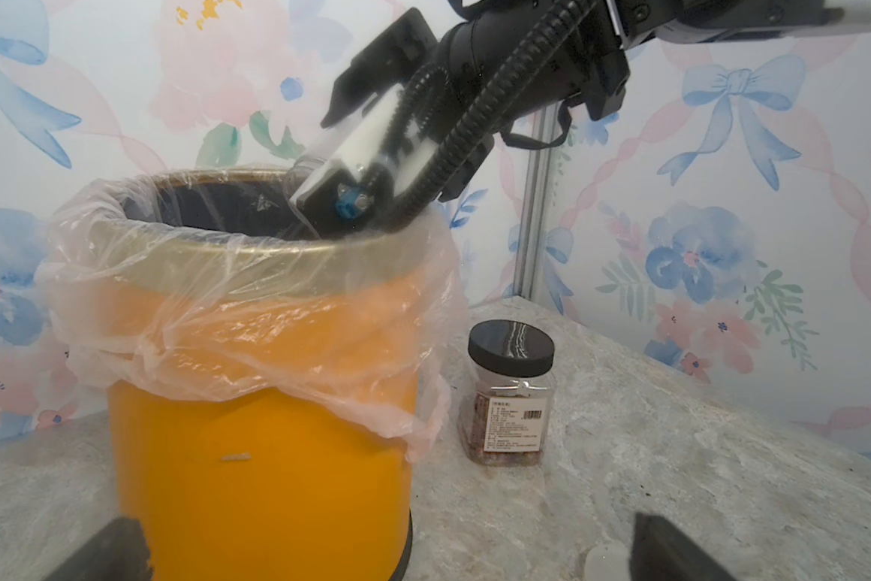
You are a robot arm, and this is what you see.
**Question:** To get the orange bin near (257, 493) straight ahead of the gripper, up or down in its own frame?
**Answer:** Move down.

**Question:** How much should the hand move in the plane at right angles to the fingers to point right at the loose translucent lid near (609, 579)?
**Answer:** The offset is 17.0cm right and 30.1cm down.

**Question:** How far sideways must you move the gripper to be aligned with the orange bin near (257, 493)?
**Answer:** Should be 7.6cm left.

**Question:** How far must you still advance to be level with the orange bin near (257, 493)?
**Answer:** I'd say 13.5cm.

